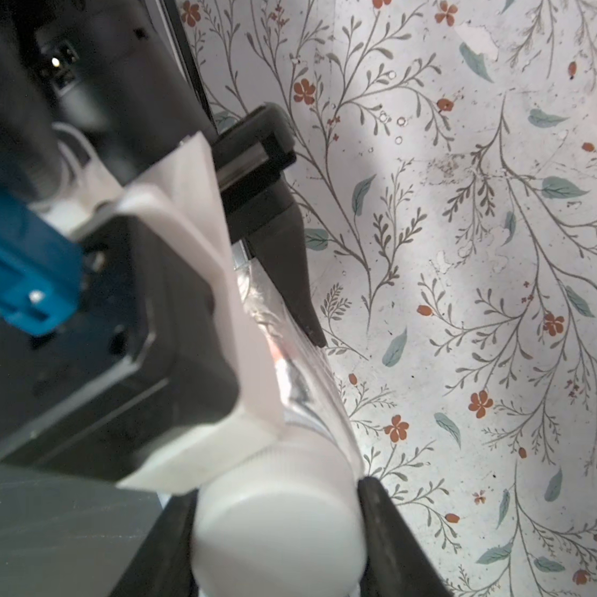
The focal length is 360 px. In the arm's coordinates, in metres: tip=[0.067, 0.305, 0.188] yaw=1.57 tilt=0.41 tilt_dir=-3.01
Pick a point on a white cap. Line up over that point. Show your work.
White cap: at (278, 546)
Spot straight below the gripper: (281, 502)
Error right in the picture ≈ 0.000 m
Error up in the picture ≈ 0.004 m
Picture right, in the arm's axes = (cos(yaw), sin(yaw)) = (cos(1.57), sin(1.57)) = (0.001, 1.000)
Picture up, in the arm's axes = (-sin(yaw), cos(yaw)) = (-1.000, 0.001)
Move = error right · picture right + error up · picture up = 0.000 · (0.001, 1.000) + 0.004 · (-1.000, 0.001) = (-0.004, 0.000) m
Goal = tip + move = (0.067, 0.305) + (-0.004, 0.000) = (0.063, 0.305) m
Length of the move = √((-0.004)² + 0.000²) = 0.004 m
Lined up before the move (within 0.02 m)? 0.004 < 0.02, so yes
